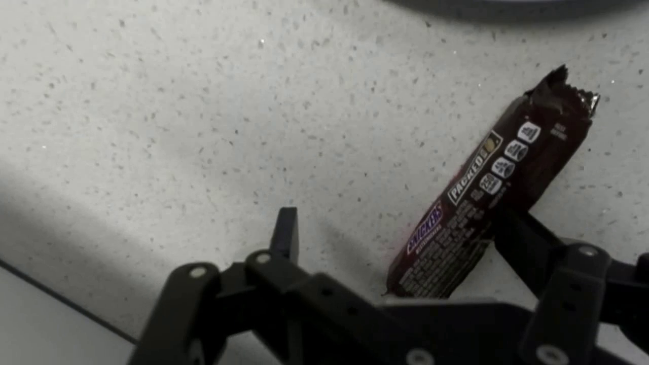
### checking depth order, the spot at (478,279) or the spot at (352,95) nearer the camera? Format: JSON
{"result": "spot at (352,95)"}

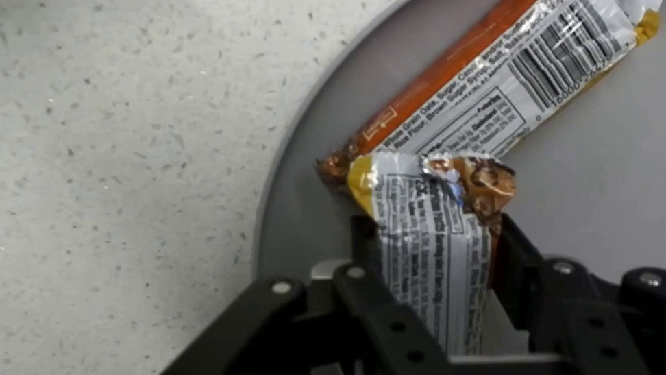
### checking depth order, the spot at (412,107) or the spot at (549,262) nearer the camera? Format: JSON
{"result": "spot at (549,262)"}

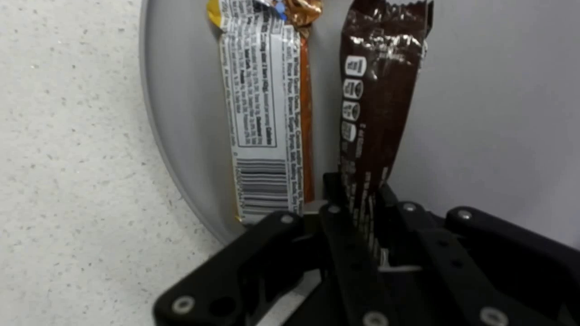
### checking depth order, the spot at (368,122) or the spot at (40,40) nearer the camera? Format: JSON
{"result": "spot at (368,122)"}

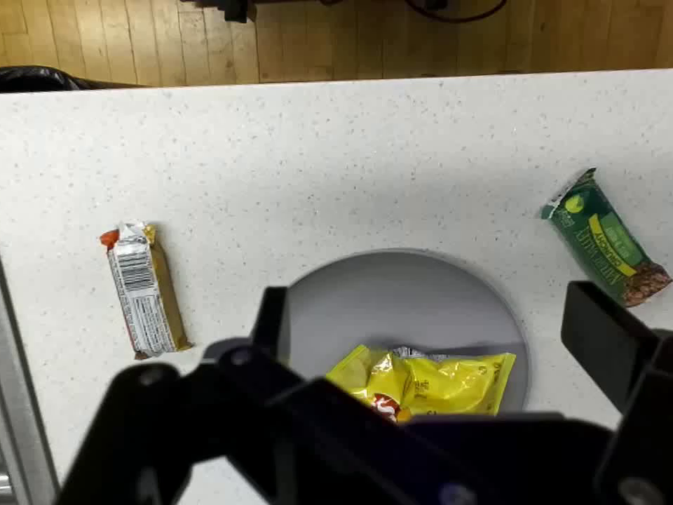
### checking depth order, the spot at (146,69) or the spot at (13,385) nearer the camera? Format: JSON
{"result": "spot at (13,385)"}

